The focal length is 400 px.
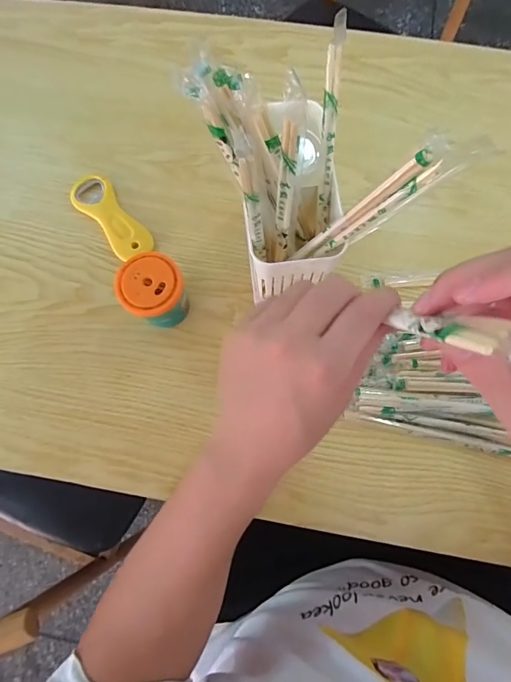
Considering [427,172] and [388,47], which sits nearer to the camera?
[427,172]

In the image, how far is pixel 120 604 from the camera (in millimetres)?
296

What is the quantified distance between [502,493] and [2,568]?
118.7 cm

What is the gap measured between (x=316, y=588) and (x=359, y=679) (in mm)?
155

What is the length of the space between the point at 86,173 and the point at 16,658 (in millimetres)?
1220

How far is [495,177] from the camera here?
0.457m

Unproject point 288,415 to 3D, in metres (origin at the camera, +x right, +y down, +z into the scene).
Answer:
(0.019, 0.042, 0.229)

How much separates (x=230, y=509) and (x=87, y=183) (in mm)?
392

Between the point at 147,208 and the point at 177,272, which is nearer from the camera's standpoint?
the point at 177,272

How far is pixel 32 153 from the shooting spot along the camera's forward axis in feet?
1.577

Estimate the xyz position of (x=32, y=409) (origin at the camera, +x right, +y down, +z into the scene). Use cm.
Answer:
(-22.3, 6.8, 40.7)

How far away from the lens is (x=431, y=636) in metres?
0.306

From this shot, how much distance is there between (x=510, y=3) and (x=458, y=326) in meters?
1.883

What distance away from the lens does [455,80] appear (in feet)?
1.578

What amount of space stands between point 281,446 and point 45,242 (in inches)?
14.49

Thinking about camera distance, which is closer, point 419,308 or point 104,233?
point 419,308

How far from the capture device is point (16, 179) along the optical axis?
1.557 ft

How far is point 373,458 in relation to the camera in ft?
1.279

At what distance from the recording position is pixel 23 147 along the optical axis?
0.485m

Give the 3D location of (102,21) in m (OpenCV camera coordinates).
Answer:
(-0.202, -0.422, 0.527)

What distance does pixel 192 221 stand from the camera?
455 mm

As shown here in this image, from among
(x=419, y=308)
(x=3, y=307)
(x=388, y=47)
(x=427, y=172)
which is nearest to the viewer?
(x=419, y=308)

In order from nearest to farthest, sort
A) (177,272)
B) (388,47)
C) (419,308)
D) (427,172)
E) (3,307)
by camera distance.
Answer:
(419,308)
(427,172)
(177,272)
(3,307)
(388,47)
